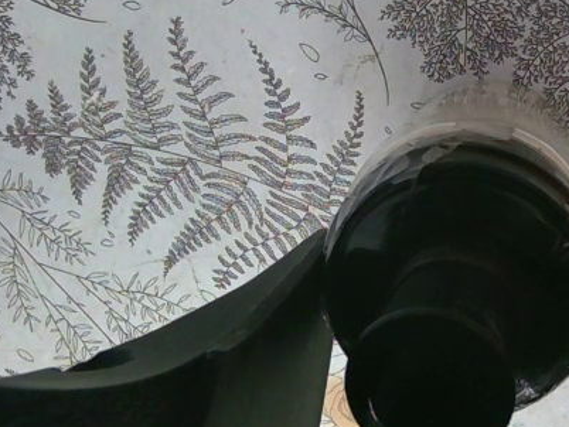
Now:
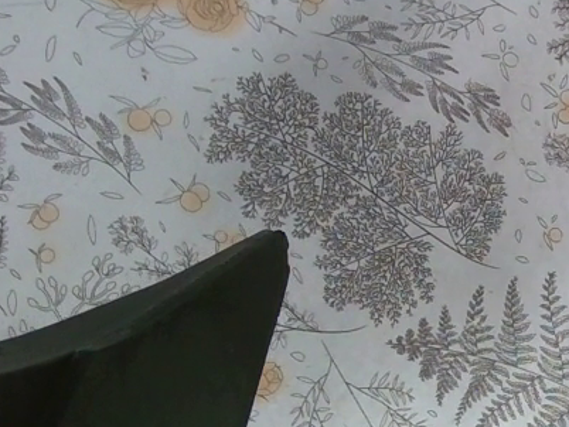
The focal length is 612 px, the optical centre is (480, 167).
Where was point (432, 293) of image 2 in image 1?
[31, 66]
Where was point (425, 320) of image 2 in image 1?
[32, 102]
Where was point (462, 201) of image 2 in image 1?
out of view
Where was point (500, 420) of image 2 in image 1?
[155, 216]
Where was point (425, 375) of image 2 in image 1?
[52, 170]
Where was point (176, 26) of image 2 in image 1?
out of view
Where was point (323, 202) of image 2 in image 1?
out of view
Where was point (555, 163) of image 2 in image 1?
out of view
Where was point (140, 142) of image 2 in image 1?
out of view
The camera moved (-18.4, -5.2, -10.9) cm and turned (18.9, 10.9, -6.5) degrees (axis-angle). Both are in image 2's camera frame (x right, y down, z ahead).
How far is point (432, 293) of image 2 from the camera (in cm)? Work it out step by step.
Same point in image 1: (31, 66)
Lens distortion: too large to triangulate
Estimated depth ~ 30.4 cm
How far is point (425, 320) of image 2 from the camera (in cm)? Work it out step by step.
Same point in image 1: (32, 102)
Lens distortion: too large to triangulate
Estimated depth ~ 30.2 cm
